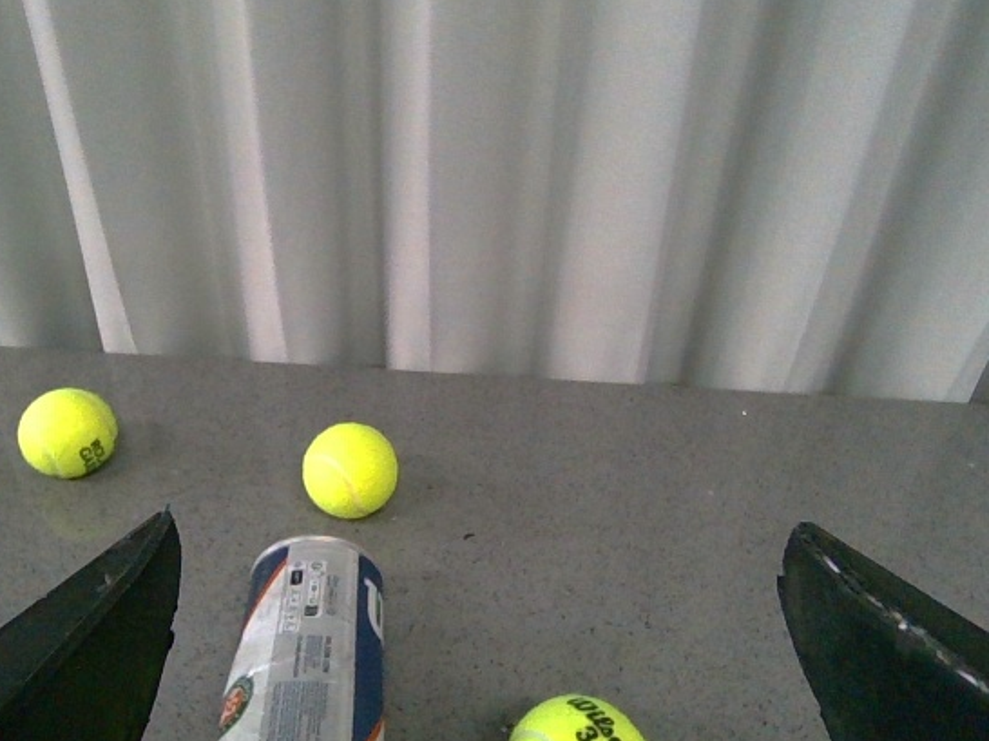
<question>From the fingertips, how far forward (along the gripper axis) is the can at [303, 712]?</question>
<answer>~11.7 centimeters</answer>
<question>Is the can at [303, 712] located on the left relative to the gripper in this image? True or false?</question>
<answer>True</answer>
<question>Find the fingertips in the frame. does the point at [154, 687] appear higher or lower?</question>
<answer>Lower</answer>
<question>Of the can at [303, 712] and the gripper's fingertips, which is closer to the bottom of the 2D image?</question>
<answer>The can at [303, 712]</answer>
